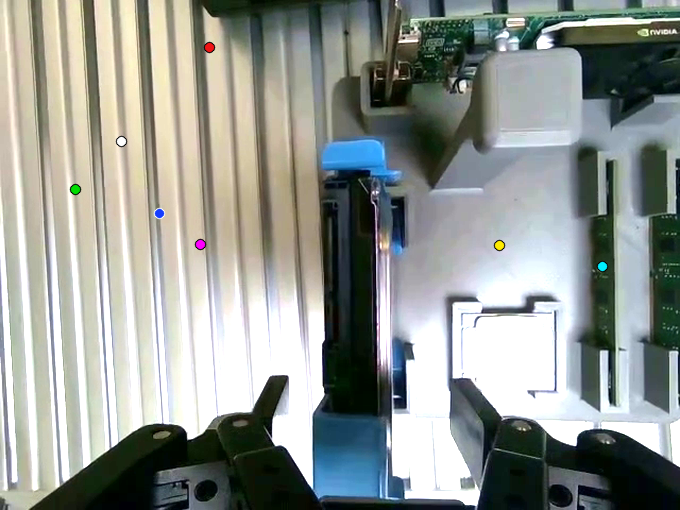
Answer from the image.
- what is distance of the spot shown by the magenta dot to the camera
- 284 mm
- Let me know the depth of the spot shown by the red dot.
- 282 mm
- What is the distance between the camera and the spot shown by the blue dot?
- 287 mm
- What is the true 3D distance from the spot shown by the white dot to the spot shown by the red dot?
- 89 mm
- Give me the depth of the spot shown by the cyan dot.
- 237 mm
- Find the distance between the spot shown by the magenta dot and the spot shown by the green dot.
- 101 mm
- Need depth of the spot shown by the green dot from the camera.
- 294 mm
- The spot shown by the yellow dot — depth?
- 252 mm
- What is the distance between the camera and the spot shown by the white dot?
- 289 mm
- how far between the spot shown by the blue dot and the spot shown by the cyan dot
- 281 mm
